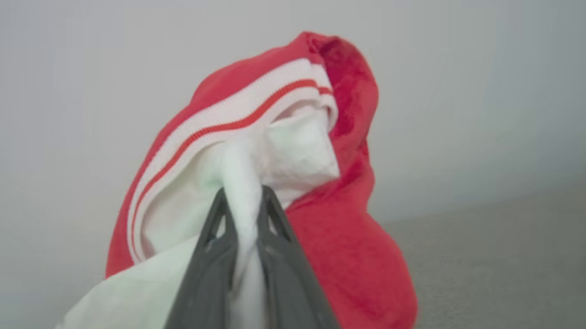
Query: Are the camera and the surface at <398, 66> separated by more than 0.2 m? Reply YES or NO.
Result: YES
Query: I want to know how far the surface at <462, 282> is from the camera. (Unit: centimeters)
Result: 39.6 cm
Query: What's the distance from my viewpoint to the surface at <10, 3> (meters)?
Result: 0.321 m
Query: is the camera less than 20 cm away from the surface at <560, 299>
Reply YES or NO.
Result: NO
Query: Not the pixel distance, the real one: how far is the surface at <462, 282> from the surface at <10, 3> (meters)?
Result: 0.630 m
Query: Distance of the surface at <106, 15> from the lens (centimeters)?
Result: 34.7 cm
